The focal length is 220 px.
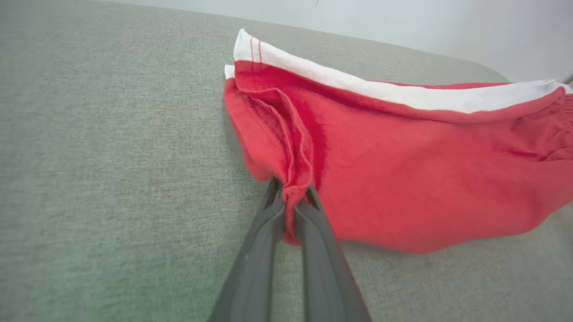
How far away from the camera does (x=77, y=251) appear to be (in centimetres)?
9.4

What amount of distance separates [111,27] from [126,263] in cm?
21.8

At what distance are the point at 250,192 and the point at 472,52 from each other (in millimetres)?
872

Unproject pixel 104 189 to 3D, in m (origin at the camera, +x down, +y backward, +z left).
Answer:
(0.010, -0.110, 0.094)

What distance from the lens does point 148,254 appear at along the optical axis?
10.1cm

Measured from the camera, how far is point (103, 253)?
96 mm

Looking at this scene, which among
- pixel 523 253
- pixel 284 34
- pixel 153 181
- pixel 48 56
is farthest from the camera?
pixel 284 34

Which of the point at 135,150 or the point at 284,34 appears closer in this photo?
the point at 135,150

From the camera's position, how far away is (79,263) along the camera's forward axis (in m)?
0.092

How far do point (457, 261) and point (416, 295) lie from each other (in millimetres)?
50

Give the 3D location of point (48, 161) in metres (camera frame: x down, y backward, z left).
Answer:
(-0.005, -0.110, 0.127)

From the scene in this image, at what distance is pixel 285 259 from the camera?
117mm

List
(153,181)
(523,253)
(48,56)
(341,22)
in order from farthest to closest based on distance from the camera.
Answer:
(341,22)
(523,253)
(48,56)
(153,181)

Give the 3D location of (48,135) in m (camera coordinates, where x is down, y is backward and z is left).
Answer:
(-0.020, -0.117, 0.135)

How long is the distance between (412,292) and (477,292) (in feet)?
0.194

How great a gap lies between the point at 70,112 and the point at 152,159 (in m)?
0.063

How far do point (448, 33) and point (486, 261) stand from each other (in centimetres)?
67.8

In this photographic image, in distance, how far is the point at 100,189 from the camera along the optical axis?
0.359 ft

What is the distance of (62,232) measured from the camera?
3.77 inches

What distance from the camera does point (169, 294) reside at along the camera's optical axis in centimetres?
9.6

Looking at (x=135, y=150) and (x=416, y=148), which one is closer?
(x=135, y=150)

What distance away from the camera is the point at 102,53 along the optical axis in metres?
0.166

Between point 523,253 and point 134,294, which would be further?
point 523,253
